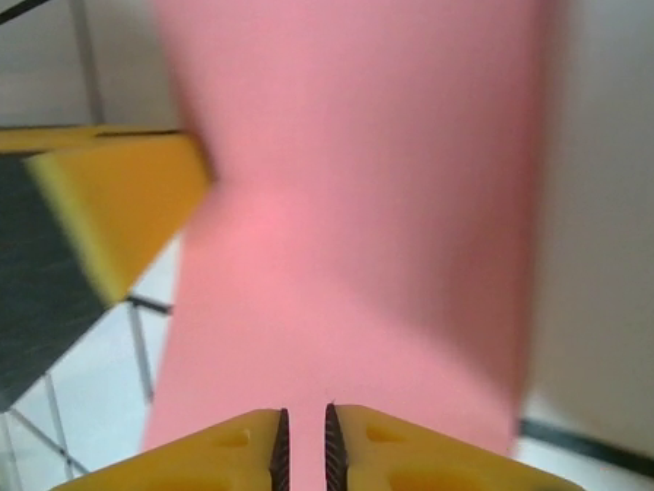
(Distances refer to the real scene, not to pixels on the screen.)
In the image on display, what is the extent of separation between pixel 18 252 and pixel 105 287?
0.060ft

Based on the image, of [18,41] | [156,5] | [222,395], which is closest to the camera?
[156,5]

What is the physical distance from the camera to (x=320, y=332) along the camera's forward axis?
13.0cm

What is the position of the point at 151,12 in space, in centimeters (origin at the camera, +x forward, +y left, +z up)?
(14.1, 4.5, 5.9)

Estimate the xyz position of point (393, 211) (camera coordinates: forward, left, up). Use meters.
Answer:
(0.108, -0.012, 0.006)

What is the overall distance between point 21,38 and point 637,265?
0.206m

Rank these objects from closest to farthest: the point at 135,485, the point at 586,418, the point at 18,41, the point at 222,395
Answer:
the point at 135,485, the point at 586,418, the point at 222,395, the point at 18,41

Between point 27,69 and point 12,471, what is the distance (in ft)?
0.934

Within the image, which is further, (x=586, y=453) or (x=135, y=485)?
(x=586, y=453)

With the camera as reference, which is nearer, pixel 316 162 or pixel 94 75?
pixel 316 162

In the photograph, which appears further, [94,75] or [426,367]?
[94,75]

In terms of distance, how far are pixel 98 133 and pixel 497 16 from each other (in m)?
0.099

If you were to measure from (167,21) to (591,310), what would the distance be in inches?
4.46

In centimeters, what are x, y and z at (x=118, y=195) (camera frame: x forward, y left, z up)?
(11.8, 4.4, 1.1)

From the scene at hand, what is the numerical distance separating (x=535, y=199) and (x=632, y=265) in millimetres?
16

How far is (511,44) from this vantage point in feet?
0.279

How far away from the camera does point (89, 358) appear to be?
0.226 metres

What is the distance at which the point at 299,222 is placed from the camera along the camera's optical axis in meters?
0.125

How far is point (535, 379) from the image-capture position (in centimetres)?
9.7

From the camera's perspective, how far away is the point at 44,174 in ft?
0.351

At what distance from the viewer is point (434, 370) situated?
0.111 metres

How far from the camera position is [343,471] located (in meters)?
0.072

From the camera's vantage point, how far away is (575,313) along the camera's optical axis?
0.090 meters
